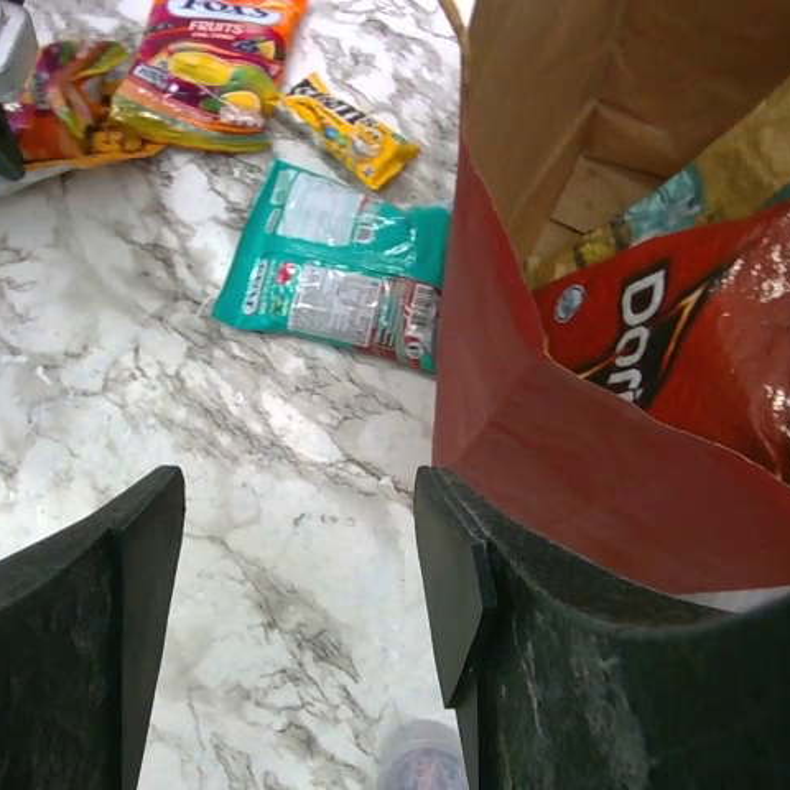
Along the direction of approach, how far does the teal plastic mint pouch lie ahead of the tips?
28.3 cm
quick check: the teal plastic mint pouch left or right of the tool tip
right
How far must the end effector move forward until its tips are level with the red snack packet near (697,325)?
12.1 cm
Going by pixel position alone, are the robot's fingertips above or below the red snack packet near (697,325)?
below
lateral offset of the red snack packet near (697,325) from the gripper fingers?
17.0 cm right
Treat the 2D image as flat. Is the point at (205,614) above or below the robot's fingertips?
below
